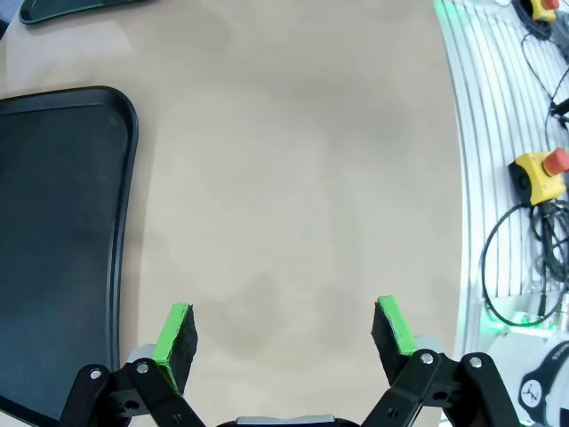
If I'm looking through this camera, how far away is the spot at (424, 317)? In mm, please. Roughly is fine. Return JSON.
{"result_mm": 264}
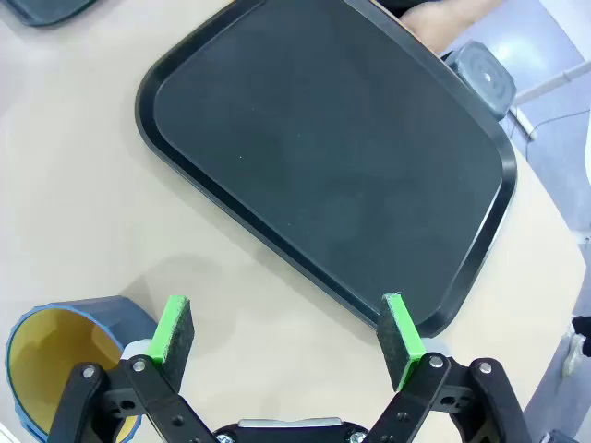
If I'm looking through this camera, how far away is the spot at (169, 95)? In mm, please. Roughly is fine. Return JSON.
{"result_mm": 249}
